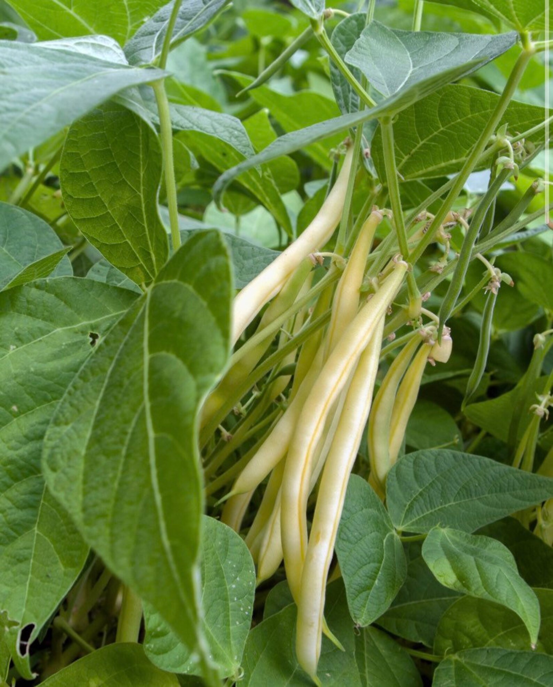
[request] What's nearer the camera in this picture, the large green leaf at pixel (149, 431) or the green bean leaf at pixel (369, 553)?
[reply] The large green leaf
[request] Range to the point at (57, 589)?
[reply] 35.1 centimeters
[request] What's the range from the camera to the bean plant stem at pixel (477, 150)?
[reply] 36.9 centimeters
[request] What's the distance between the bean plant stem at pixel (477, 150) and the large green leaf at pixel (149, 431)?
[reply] 15.8 centimeters
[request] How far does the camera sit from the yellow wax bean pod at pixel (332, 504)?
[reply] 37.2 centimeters
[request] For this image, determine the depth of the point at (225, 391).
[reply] 42.0 centimeters
